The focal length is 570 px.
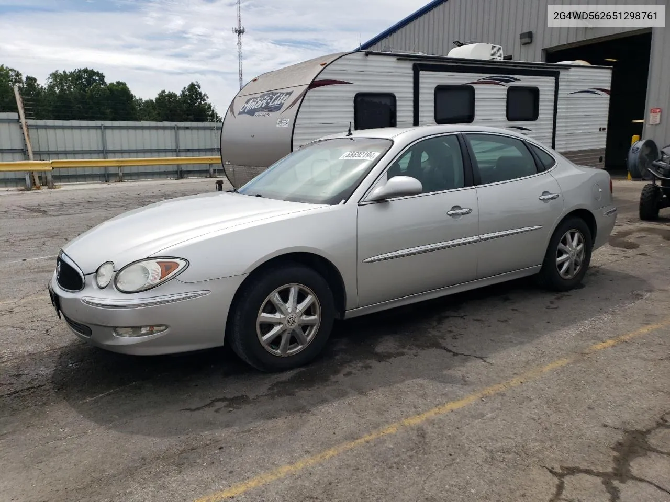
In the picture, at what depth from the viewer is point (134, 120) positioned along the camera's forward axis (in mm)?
26422

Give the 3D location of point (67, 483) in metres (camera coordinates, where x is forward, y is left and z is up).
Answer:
(2.58, 1.20, -1.05)

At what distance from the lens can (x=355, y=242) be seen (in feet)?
12.7

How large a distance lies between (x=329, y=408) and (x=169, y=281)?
45.7 inches

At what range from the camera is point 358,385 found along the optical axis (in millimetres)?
3531

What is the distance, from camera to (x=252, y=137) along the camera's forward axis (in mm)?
9305

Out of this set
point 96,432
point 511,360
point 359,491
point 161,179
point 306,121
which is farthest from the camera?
point 161,179

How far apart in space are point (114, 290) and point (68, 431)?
0.78m

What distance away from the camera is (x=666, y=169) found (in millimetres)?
8656

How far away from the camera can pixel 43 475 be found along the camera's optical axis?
264cm

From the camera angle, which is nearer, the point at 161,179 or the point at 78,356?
the point at 78,356

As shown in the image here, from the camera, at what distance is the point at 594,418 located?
10.1 feet

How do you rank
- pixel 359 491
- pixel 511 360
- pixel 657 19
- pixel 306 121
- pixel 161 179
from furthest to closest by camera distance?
1. pixel 161 179
2. pixel 657 19
3. pixel 306 121
4. pixel 511 360
5. pixel 359 491

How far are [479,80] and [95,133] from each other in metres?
16.4

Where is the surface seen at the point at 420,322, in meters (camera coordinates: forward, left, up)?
(4.67, -0.70, -0.59)

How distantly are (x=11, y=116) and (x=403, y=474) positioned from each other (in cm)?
2133

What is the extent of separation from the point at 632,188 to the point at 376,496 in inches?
579

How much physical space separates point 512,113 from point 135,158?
15.5 meters

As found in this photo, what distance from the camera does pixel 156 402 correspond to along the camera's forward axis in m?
3.33

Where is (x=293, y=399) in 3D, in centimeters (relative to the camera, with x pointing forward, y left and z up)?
(334, 24, -86)

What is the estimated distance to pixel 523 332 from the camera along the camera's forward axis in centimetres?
438

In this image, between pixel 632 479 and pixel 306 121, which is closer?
pixel 632 479

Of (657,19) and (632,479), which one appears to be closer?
(632,479)
